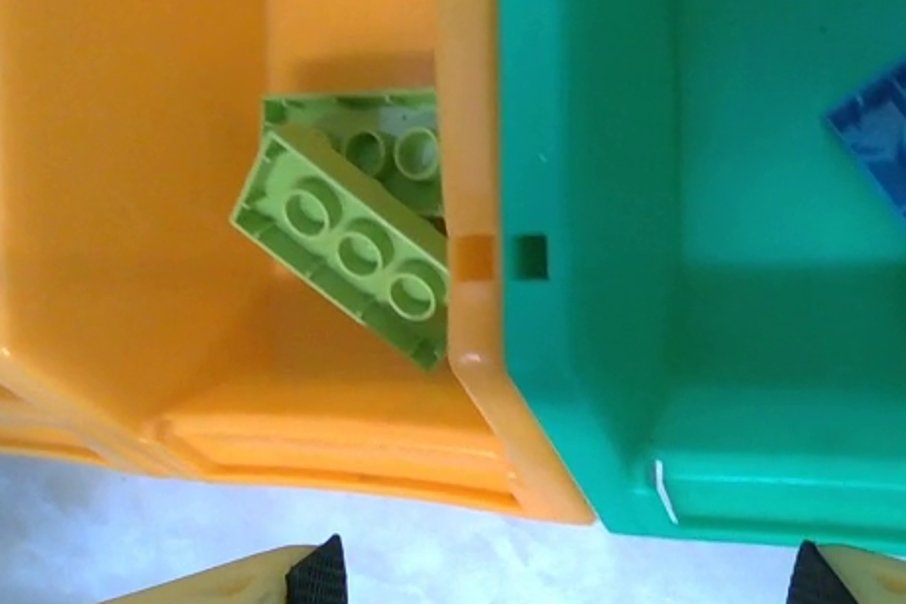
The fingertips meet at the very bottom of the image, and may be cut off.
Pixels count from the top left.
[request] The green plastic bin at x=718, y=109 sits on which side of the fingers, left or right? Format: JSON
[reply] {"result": "right"}
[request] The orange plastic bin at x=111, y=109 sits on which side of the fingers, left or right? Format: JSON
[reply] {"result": "left"}
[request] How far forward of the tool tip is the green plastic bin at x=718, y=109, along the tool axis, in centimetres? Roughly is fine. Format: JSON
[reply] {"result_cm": 11}
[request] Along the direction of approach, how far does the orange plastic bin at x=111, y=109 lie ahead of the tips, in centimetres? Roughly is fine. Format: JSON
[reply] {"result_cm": 11}
